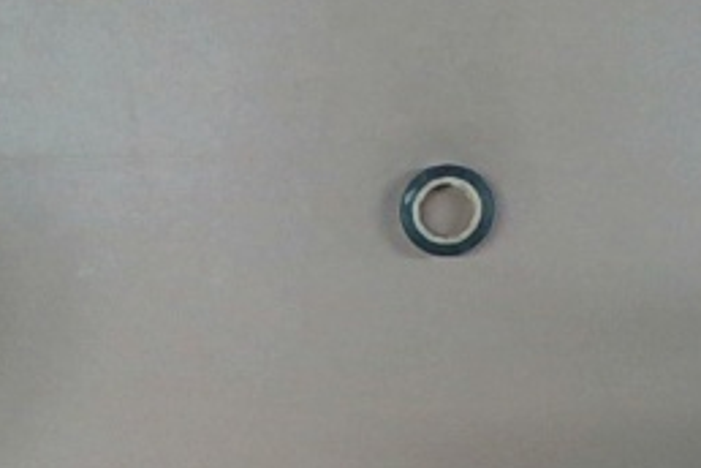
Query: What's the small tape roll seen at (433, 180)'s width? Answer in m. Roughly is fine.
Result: 0.05 m.
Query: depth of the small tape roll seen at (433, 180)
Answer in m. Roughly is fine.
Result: 0.61 m.
